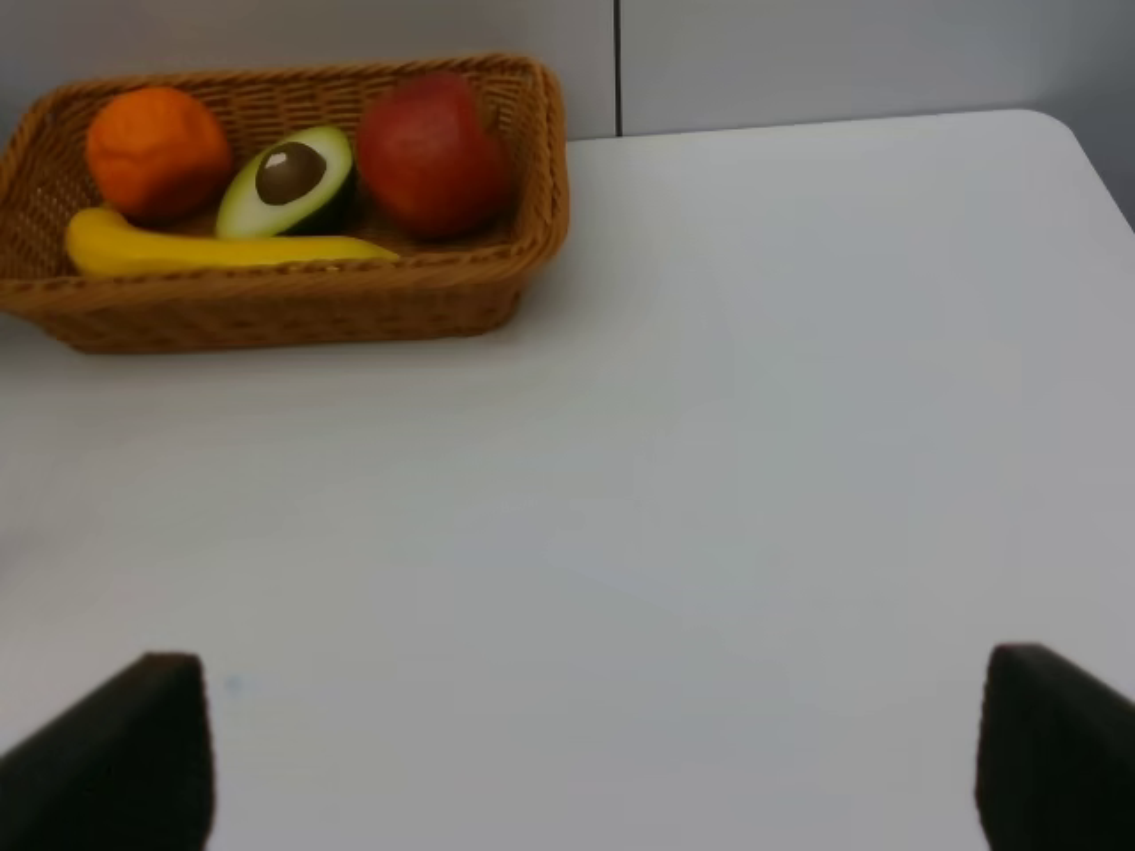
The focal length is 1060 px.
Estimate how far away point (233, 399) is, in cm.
52.2
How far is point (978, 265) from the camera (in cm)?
56.5
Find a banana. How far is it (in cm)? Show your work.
Location: (103, 243)
Endpoints: (66, 242), (366, 242)
Apparent size = 366 - 66 = 300 px
True size ≈ 15.7 cm
Depth = focal length × true size / apparent size = 1060 × 15.7 / 300 = 55.5 cm
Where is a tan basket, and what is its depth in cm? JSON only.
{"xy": [451, 288], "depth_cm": 48.6}
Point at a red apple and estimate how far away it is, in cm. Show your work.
Location: (435, 169)
Endpoints: (393, 92), (474, 227)
Apparent size = √((474 - 393)² + (227 - 92)²) = 157 px
True size ≈ 7.8 cm
Depth = focal length × true size / apparent size = 1060 × 7.8 / 157 = 52.7 cm
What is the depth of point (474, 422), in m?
0.504
